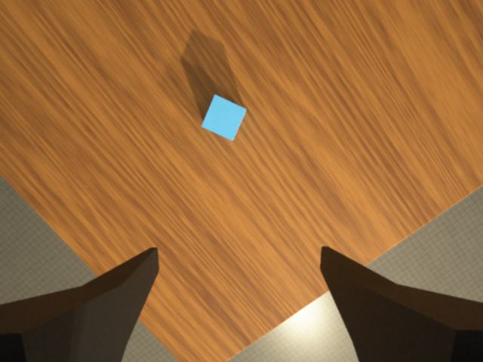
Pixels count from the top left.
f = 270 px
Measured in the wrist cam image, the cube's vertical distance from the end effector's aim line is 5.3 centimeters up.
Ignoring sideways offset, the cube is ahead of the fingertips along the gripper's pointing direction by 9.0 centimeters.
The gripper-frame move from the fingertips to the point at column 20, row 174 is 16.8 centimeters to the left, 1.1 centimeters up and 11.1 centimeters forward.
